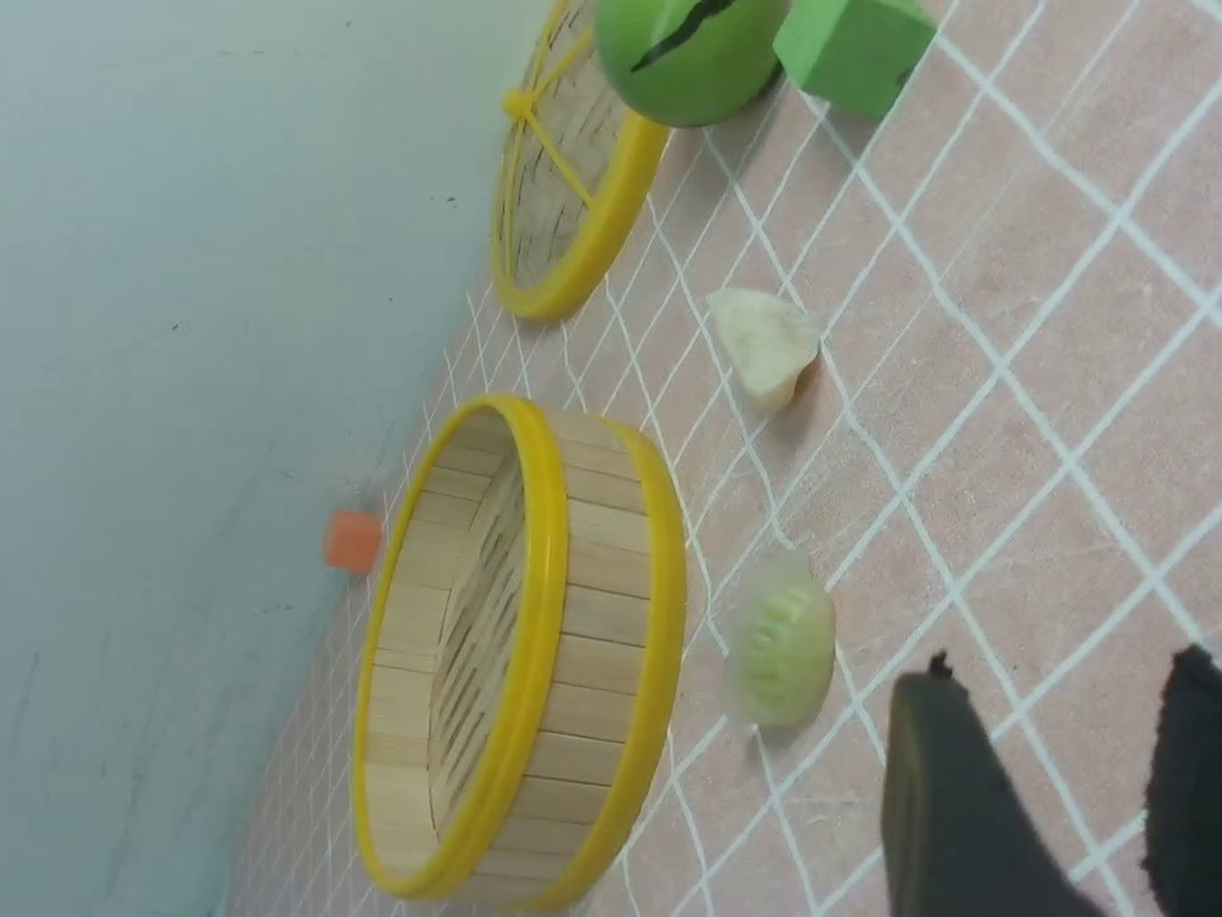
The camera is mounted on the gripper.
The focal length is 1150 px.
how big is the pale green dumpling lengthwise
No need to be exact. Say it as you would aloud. Six centimetres
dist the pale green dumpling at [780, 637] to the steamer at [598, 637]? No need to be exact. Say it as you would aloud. Nine centimetres
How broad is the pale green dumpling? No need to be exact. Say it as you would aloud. Three centimetres
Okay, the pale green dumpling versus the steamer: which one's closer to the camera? The pale green dumpling
